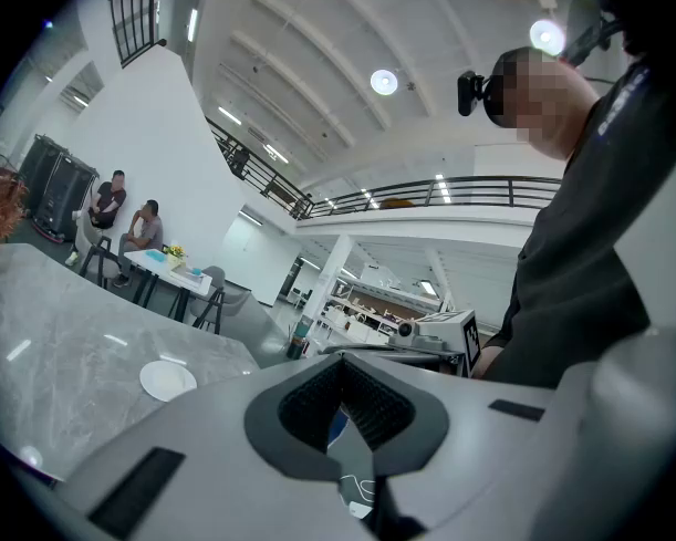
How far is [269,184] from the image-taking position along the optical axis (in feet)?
14.55

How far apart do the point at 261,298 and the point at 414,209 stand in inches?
207.99

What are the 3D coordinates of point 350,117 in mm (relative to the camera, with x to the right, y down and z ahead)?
(373, -4745, 4093)

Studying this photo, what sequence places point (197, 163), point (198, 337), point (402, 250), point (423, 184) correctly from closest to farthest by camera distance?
point (198, 337), point (197, 163), point (423, 184), point (402, 250)

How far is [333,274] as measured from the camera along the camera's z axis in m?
3.14

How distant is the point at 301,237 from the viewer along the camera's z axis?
5.08 meters

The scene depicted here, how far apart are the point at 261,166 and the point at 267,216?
1771 mm

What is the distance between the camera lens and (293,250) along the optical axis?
5906mm

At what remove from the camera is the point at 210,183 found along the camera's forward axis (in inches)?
86.95

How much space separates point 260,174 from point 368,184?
3.67 metres

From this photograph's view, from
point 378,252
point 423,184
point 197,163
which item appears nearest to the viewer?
point 197,163

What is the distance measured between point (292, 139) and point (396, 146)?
3768 mm

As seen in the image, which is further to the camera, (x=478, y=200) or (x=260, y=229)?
(x=260, y=229)

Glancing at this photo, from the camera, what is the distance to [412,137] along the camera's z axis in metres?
3.58

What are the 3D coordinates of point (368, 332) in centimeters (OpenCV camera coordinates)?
(45.5, 91.3, 234.3)

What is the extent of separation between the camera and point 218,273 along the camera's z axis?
6.878 feet

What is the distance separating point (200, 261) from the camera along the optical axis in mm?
2409

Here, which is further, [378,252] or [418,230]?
[378,252]

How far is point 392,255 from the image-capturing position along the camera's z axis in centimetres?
383.4

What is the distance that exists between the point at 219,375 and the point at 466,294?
192.70 inches

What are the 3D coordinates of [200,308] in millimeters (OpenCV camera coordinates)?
(-1379, 379, 1382)

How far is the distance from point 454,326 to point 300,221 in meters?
5.17

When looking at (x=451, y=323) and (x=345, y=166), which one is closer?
(x=451, y=323)
